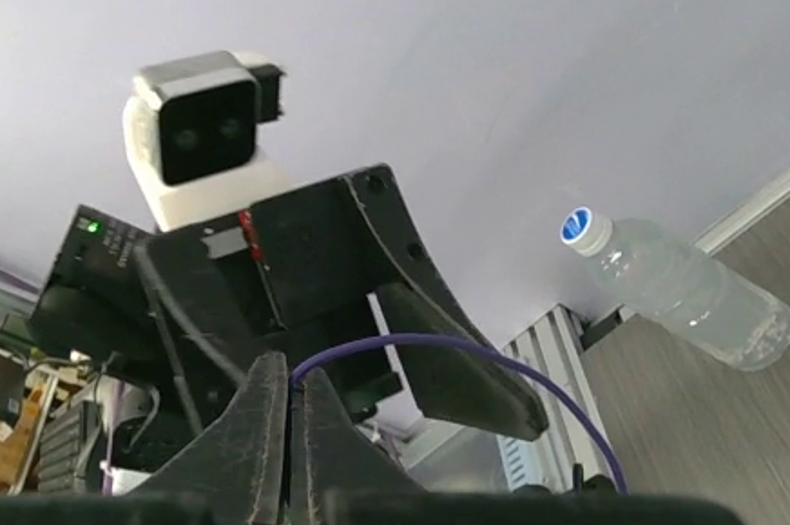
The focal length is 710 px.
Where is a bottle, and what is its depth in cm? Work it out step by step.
Position in the image: (660, 276)
Edges: (654, 320), (697, 249)
Apparent size = √((697 - 654)² + (320 - 249)²) = 83 px
Physical size ≈ 6.1 cm
Distance = focal length × physical size / apparent size = 710 × 6.1 / 83 = 52.2 cm
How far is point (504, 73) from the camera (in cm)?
61.2
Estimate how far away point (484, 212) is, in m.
0.715
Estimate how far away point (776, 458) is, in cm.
52.5
